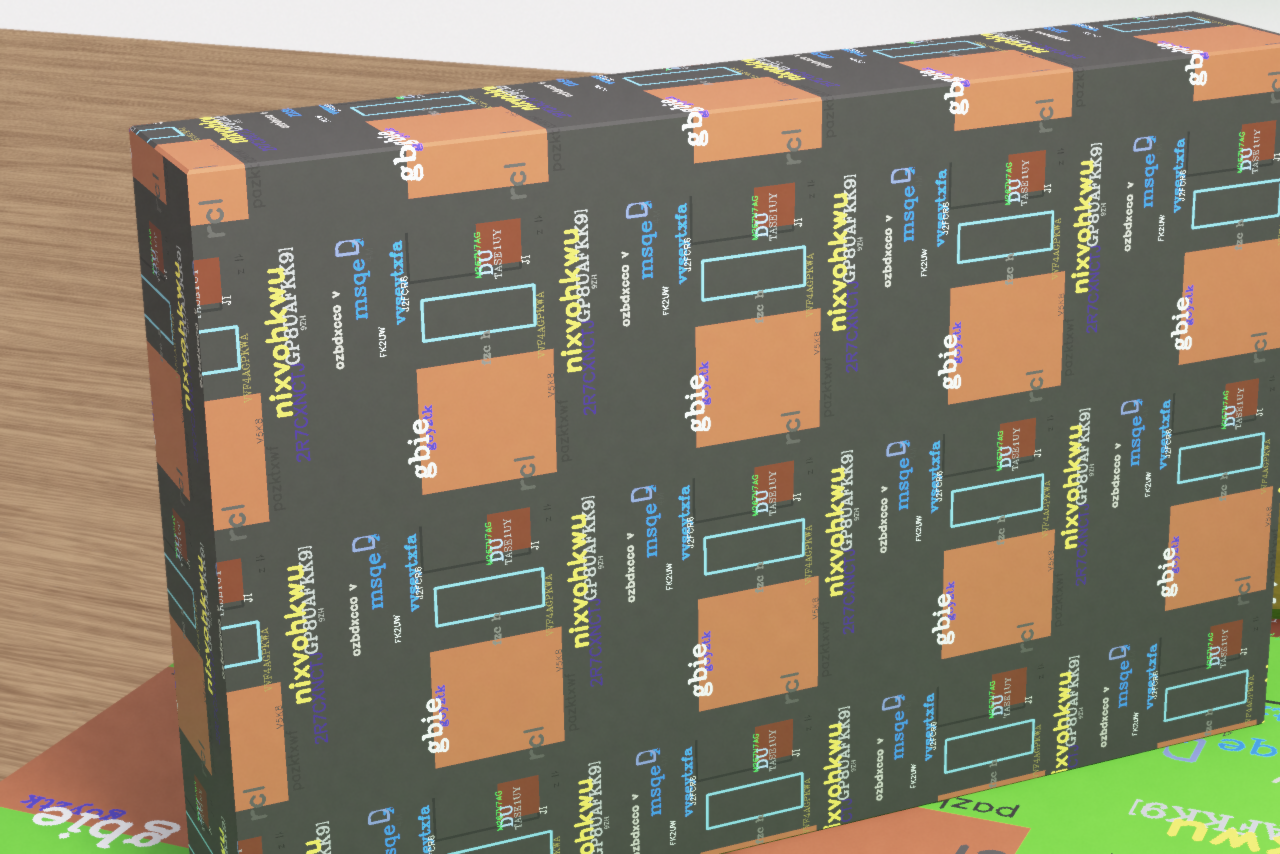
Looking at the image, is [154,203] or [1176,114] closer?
[154,203]

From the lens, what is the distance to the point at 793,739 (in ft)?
2.21

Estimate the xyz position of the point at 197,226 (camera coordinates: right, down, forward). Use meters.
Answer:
(-0.097, -0.044, 0.565)

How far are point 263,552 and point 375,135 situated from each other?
0.10 meters

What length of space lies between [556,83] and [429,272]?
7.6 centimetres

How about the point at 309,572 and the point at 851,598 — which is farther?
the point at 851,598

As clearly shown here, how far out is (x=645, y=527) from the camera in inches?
25.07

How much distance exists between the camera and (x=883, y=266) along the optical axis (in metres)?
0.64

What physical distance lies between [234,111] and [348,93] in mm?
281

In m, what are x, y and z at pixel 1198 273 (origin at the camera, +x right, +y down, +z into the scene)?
(0.149, -0.041, 0.686)

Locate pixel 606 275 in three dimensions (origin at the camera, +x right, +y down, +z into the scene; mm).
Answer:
(-8, -36, 611)

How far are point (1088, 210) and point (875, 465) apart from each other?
8.6 cm

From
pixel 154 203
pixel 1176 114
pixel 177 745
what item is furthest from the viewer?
pixel 177 745

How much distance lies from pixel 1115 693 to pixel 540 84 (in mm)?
237

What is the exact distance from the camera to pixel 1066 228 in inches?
26.11

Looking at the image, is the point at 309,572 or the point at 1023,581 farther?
the point at 1023,581

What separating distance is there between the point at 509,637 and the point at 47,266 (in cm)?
385.9

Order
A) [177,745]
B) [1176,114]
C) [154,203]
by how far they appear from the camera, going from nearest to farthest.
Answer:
[154,203]
[1176,114]
[177,745]

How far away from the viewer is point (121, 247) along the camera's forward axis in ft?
14.63

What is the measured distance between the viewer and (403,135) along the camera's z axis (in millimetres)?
590

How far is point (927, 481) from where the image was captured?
2.194 feet

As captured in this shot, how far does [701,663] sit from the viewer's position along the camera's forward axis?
656 millimetres

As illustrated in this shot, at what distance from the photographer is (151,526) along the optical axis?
320.4 cm
